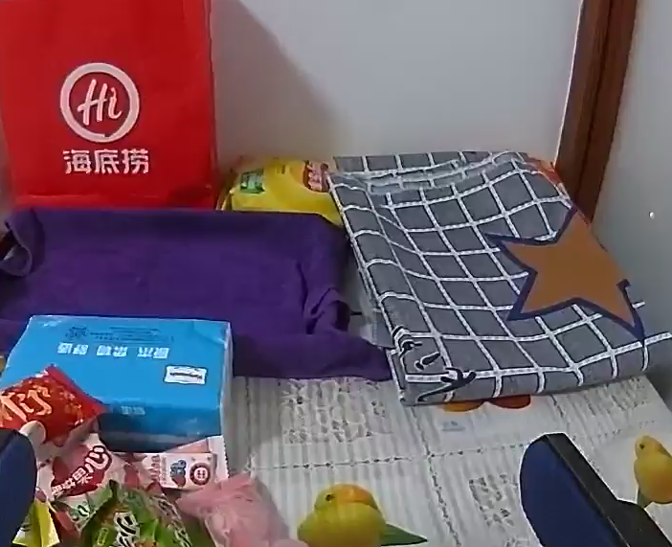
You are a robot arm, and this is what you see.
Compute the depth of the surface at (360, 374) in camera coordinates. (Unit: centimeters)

45.8

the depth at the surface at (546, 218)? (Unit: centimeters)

60.4

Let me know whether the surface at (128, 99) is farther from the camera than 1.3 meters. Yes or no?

No

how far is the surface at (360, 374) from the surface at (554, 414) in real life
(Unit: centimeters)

15.9

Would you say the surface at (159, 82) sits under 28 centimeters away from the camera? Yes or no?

No

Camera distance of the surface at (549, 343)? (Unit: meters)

0.477

